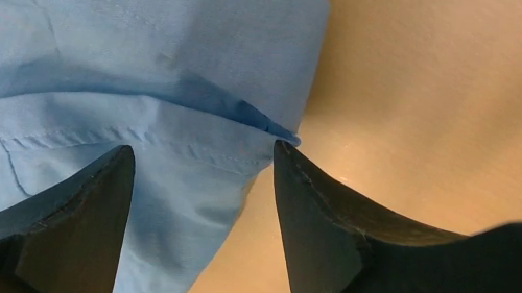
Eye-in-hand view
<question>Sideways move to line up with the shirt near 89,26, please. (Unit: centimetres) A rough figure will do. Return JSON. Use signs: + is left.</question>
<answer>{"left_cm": 4}</answer>
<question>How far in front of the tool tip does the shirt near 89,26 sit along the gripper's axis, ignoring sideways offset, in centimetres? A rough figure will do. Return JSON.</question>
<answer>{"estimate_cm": 4}</answer>
